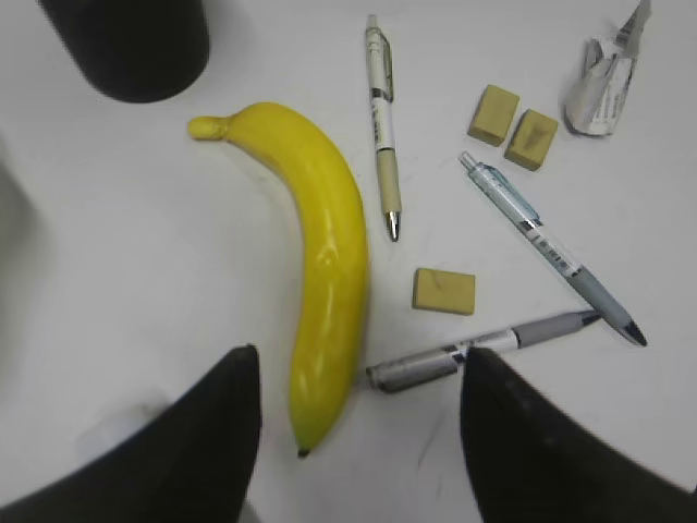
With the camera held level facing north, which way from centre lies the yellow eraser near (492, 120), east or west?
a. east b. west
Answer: a.
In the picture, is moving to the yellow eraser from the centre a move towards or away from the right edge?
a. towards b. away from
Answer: a.
